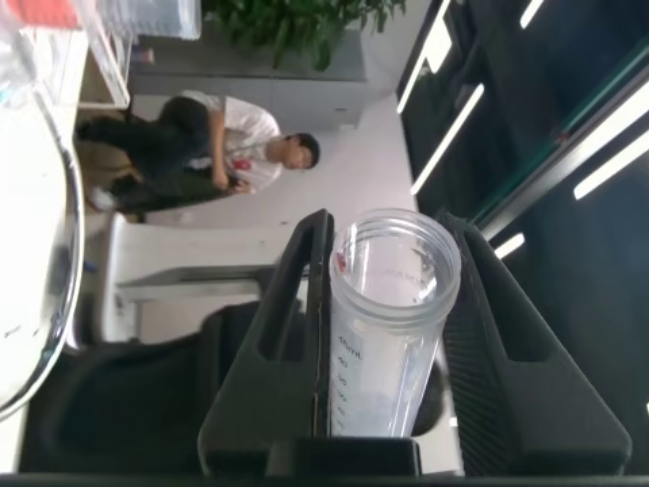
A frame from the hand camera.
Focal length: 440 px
the point at <537, 190> distance from the point at <290, 137> (m): 2.07
camera depth of the point at <296, 163> (m): 2.41
the point at <511, 68> camera depth (m): 3.66
distance between the point at <572, 134> and the point at <621, 227> (m): 0.73
Euclidean distance the point at <296, 163> to the point at <625, 76> (m): 1.96
the point at <537, 190> camera range (m): 3.33
